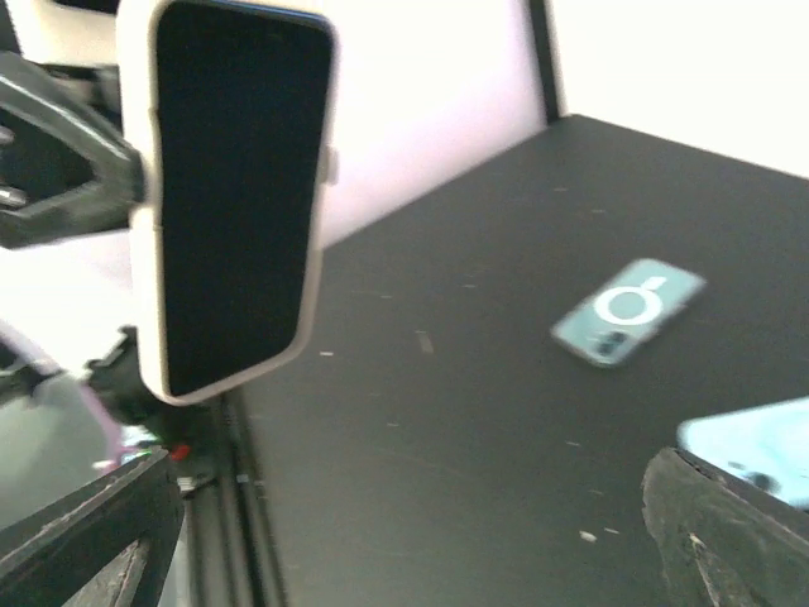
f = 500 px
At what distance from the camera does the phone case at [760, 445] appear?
It's 36.6cm away.
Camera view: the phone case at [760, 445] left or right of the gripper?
Confirmed: right.
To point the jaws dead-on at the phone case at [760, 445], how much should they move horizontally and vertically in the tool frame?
Shift 26.4cm right and 18.3cm down.
